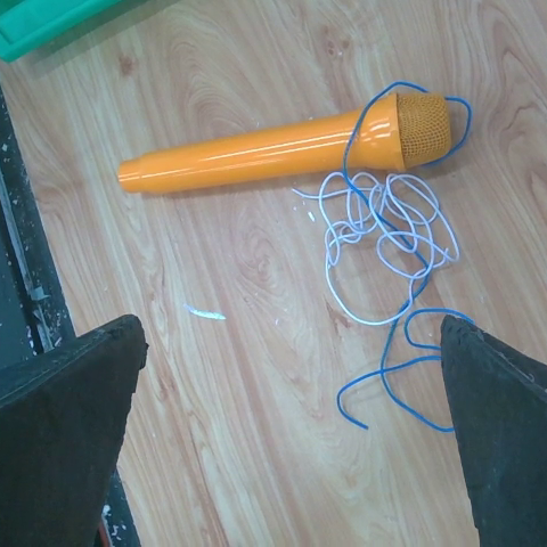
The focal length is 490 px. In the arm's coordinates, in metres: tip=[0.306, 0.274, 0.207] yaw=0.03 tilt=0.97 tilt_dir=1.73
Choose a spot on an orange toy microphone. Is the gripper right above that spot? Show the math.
Orange toy microphone: pixel (402, 139)
Where the gripper would land: (352, 319)
Error right in the picture ≈ 0.037 m
Error up in the picture ≈ 0.108 m
Picture right, in the arm's axes = (cos(yaw), sin(yaw)) = (cos(0.03), sin(0.03)) = (1.000, 0.030)
Picture up, in the arm's axes = (-sin(yaw), cos(yaw)) = (-0.030, 1.000)
Move = error right × picture right + error up × picture up = 0.037 × (1.000, 0.030) + 0.108 × (-0.030, 1.000) = (0.034, 0.109) m
Target = tip + move = (0.306, 0.274) + (0.034, 0.109) = (0.340, 0.383) m
Distance to move = √(0.034² + 0.109²) = 0.114 m
Lined up (within 0.02 m)? 0.114 ≥ 0.02, so no
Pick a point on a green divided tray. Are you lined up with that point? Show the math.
Green divided tray: pixel (17, 23)
Where the gripper would land: (352, 319)
Error right in the picture ≈ -0.247 m
Error up in the picture ≈ 0.225 m
Picture right, in the arm's axes = (cos(yaw), sin(yaw)) = (cos(0.03), sin(0.03)) = (1.000, 0.030)
Picture up, in the arm's axes = (-sin(yaw), cos(yaw)) = (-0.030, 1.000)
Move = error right × picture right + error up × picture up = -0.247 × (1.000, 0.030) + 0.225 × (-0.030, 1.000) = (-0.254, 0.218) m
Target = tip + move = (0.306, 0.274) + (-0.254, 0.218) = (0.052, 0.492) m
Distance to move = √((-0.254)² + 0.218²) = 0.335 m
Lined up (within 0.02 m)? 0.335 ≥ 0.02, so no
